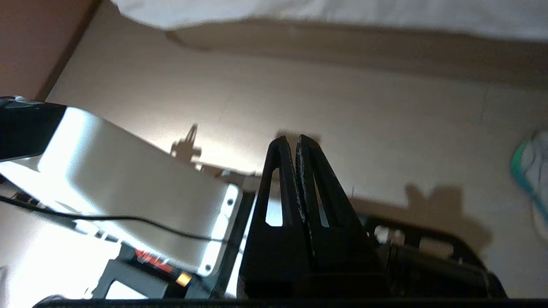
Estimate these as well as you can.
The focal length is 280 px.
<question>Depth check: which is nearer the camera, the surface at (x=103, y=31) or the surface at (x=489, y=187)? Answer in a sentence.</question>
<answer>Comparing the surface at (x=103, y=31) with the surface at (x=489, y=187), the nearer to the camera is the surface at (x=489, y=187).</answer>
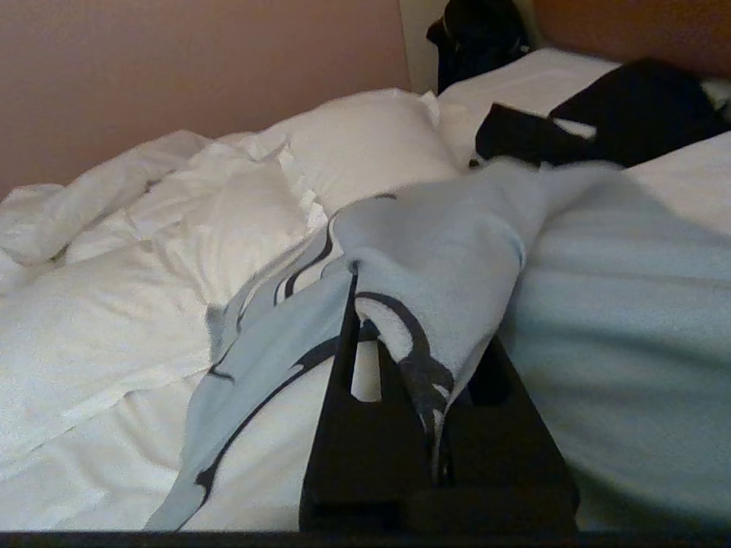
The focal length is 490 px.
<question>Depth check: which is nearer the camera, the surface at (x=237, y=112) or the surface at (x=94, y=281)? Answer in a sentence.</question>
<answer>Comparing the surface at (x=237, y=112) with the surface at (x=94, y=281), the nearer to the camera is the surface at (x=94, y=281).</answer>
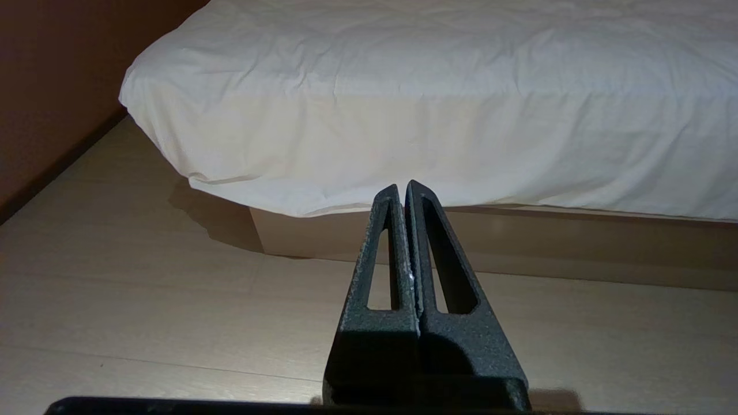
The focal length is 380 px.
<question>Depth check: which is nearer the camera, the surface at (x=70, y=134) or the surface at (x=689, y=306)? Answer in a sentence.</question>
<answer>Comparing the surface at (x=70, y=134) with the surface at (x=689, y=306), the nearer to the camera is the surface at (x=689, y=306).</answer>
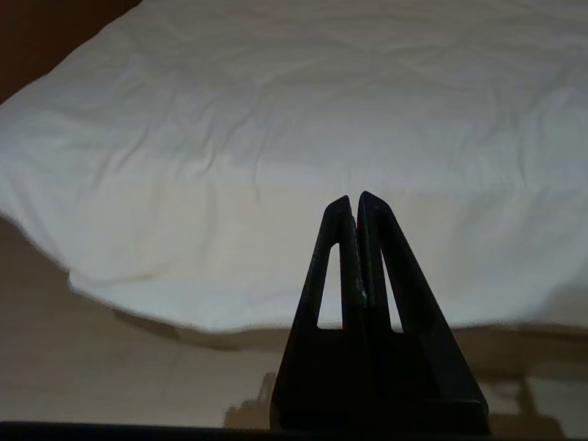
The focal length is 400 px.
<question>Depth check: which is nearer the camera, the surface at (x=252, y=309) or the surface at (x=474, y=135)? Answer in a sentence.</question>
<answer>Comparing the surface at (x=252, y=309) with the surface at (x=474, y=135), the nearer to the camera is the surface at (x=474, y=135).</answer>
